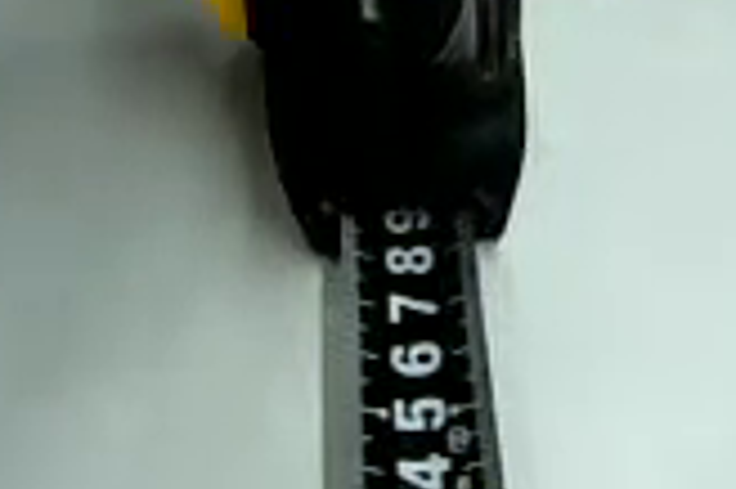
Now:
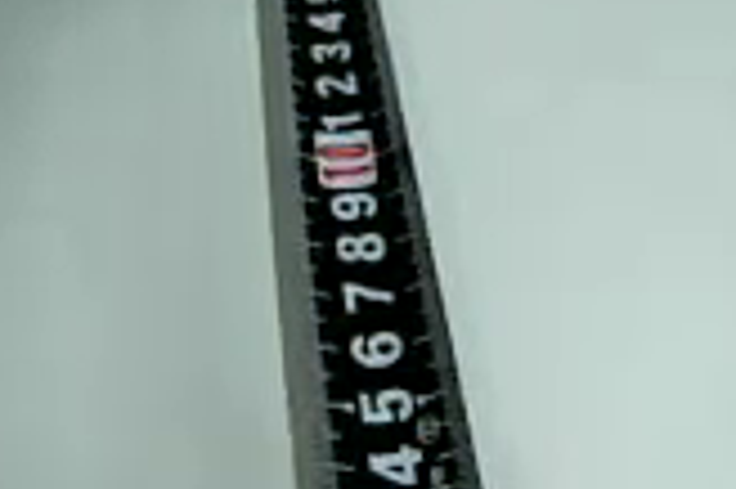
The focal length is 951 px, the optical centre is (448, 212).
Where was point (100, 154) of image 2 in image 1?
out of view
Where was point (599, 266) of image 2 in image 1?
out of view
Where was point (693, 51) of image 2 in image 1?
out of view
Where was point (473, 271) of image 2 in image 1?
out of view
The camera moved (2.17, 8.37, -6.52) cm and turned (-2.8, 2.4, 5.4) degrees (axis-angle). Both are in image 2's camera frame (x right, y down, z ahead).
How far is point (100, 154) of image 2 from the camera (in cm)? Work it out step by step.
Same point in image 1: out of view, so can't triangulate
Depth ≈ 19.0 cm
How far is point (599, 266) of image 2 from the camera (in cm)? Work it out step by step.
Same point in image 1: out of view, so can't triangulate
Depth ≈ 16.7 cm
